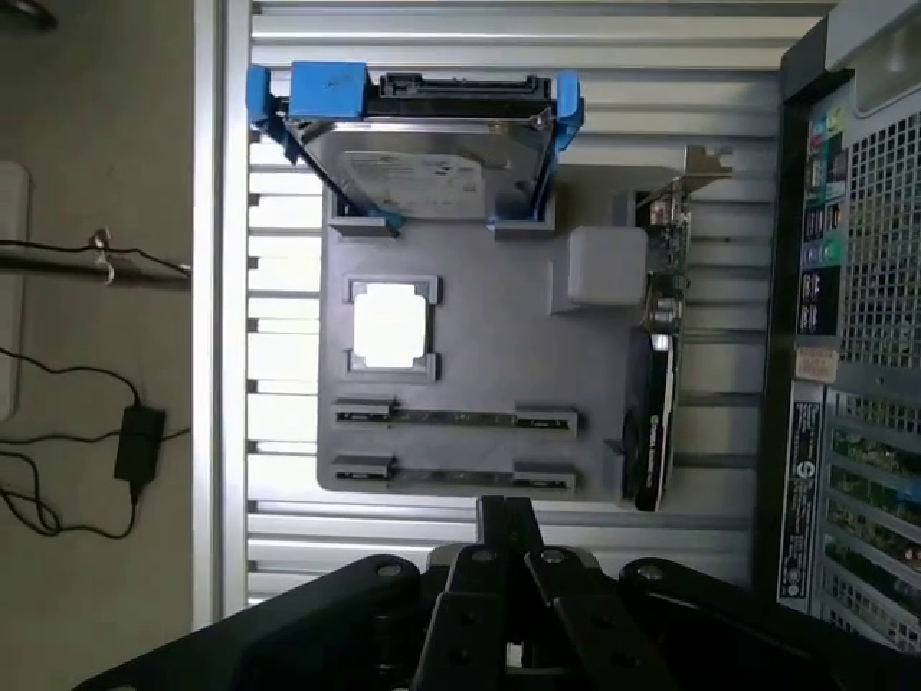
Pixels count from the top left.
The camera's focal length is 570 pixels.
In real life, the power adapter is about 0.22m long.
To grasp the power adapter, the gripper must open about 0.09m.
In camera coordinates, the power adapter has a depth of 1.26m.
